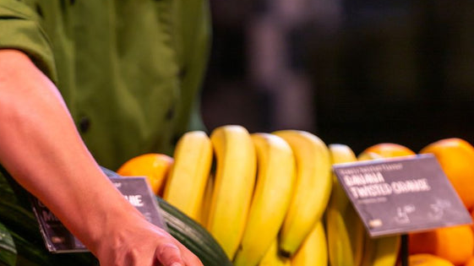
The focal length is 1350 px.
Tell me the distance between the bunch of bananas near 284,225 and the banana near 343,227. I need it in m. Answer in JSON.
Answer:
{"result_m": 0.07}
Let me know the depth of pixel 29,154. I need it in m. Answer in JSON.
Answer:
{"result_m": 1.25}
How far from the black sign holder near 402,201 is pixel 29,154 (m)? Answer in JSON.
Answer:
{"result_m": 0.42}
